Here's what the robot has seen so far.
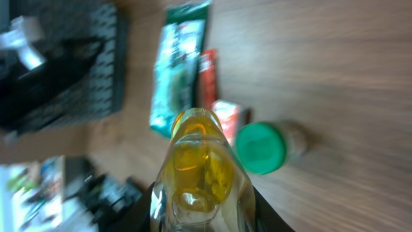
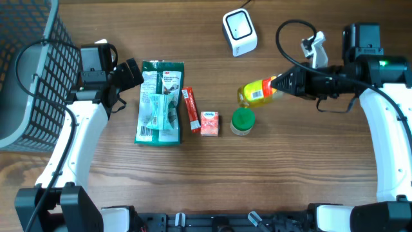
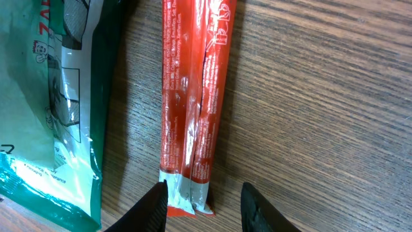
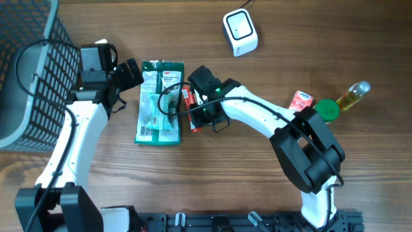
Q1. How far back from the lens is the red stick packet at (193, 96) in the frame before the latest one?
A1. 9 cm

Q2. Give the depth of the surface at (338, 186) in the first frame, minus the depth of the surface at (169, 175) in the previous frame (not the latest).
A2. 17 cm

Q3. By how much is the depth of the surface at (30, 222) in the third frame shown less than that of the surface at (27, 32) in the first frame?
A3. 16 cm

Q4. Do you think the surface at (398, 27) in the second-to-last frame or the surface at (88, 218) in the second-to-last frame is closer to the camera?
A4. the surface at (398, 27) in the second-to-last frame

